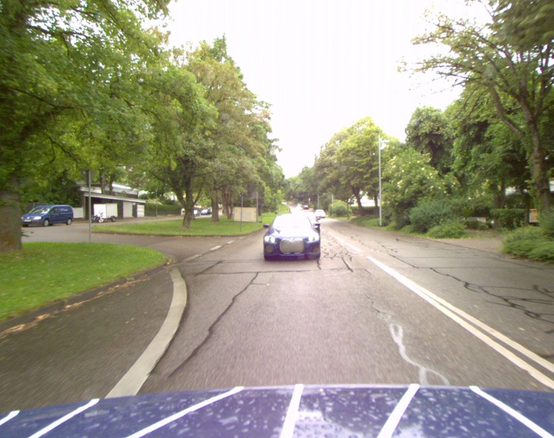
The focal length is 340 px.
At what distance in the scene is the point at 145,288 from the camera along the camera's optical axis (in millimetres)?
8303

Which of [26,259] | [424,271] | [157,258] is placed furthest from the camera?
[157,258]

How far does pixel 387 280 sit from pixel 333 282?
4.02 feet

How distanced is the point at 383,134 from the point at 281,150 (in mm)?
10626

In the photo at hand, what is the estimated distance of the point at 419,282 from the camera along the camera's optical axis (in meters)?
7.34

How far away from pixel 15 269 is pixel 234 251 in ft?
24.9

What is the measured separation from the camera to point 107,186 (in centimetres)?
6073

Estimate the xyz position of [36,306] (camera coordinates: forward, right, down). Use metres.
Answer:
(6.20, -4.10, 1.50)

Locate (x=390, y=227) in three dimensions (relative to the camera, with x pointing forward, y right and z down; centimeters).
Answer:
(2561, 885, 66)

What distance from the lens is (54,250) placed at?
508 inches

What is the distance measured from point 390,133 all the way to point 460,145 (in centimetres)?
1388

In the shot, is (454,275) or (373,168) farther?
(373,168)

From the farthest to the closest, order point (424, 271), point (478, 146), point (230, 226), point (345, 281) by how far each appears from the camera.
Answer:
point (230, 226)
point (478, 146)
point (424, 271)
point (345, 281)

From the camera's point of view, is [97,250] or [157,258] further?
[97,250]

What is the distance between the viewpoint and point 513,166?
18067mm

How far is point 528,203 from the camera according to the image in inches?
722

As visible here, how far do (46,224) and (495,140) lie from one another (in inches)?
1291

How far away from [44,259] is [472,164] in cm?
2387

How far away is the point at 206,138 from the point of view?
929 inches

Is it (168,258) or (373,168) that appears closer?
(168,258)

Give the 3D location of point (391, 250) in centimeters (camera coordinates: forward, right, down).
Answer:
(1351, 469, 126)

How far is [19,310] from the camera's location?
5904 mm

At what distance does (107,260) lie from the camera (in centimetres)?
1087
